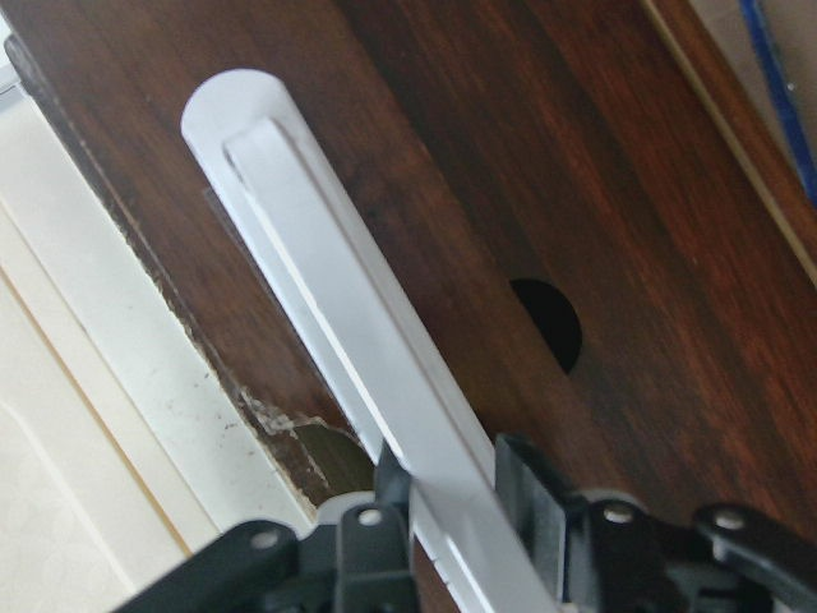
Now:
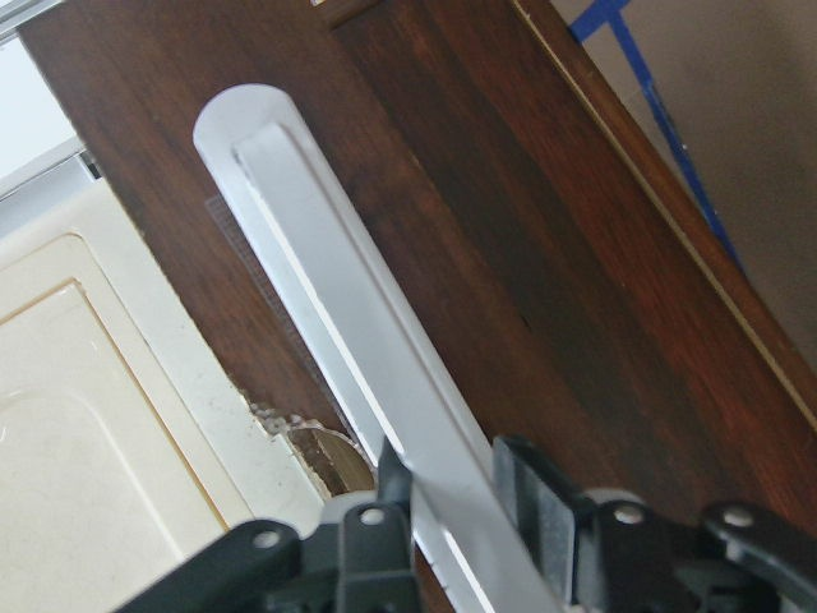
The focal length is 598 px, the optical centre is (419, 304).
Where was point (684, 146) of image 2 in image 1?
[791, 85]
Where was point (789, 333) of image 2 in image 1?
out of view
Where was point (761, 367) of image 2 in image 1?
out of view
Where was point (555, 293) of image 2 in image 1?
[611, 270]
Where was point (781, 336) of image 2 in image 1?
out of view
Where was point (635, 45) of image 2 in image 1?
out of view
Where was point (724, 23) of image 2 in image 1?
out of view
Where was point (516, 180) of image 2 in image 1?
[566, 123]
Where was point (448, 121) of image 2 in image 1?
[480, 41]
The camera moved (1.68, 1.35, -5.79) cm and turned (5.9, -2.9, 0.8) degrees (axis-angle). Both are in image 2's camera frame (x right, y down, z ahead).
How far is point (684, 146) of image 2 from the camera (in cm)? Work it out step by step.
In image 1: (791, 85)
Lens distortion: small
Without the rotation = (791, 85) rotated by (-5.9, 2.9, -0.8) degrees = (819, 141)
Shift in x = 819 - 684 = 135 px
Pixels from centre = 819 - 419 = 400 px
Depth = (focal length · move right - pixels from centre · move ahead) / shift = (598 · 1.68 - 400 · (-5.79)) / 135 = (1004.64 - (-2316)) / 135 = 3320.64 / 135 = 24.6 cm
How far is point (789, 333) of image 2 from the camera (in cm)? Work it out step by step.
In image 1: out of view, so can't triangulate
Estimated depth ≈ 25.5 cm
